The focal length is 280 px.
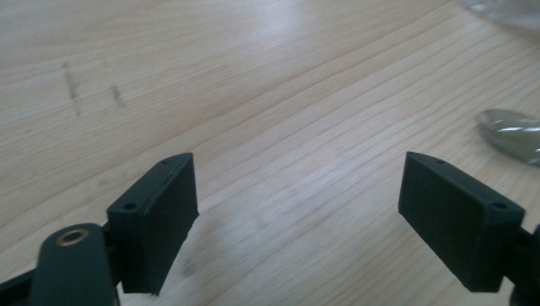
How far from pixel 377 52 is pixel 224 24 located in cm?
10.0

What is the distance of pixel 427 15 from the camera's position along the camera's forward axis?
0.193 metres

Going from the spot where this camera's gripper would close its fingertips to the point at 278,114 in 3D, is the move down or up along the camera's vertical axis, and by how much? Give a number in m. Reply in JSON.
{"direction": "up", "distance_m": 0.027}

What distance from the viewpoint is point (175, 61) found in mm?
164

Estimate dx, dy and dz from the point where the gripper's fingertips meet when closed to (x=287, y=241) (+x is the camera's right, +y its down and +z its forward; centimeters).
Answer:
(-0.3, 3.1, 0.5)

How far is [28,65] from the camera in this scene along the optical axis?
0.520ft

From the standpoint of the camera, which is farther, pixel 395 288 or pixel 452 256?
pixel 395 288

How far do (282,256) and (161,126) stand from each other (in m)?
0.088

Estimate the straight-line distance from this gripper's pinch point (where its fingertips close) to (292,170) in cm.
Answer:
2.1

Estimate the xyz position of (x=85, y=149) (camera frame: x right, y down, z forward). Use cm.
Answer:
(-9.0, -0.1, 13.5)

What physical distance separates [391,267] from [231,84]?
0.121 metres

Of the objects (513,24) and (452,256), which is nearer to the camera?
(452,256)

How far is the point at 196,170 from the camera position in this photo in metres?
0.132

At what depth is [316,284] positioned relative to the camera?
0.110 m

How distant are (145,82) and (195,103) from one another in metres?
0.033

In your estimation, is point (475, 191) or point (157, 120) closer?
point (475, 191)

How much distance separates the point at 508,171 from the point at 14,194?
23.6 centimetres

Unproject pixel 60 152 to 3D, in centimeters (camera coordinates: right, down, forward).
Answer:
(-10.2, 0.0, 13.4)

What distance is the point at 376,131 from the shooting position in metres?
0.146

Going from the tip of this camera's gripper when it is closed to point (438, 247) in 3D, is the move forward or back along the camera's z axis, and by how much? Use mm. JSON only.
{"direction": "back", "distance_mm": 33}

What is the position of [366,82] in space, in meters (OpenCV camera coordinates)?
(0.057, -0.041, 0.162)

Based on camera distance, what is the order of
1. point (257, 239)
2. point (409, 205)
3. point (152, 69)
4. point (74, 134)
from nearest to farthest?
point (409, 205) < point (257, 239) < point (74, 134) < point (152, 69)

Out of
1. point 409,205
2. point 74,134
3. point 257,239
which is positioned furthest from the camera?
point 74,134

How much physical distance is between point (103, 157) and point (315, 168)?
103mm

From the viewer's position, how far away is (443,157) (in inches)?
5.51

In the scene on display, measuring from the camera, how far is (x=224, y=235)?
0.119 m

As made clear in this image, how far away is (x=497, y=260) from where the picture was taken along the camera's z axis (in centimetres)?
6.6
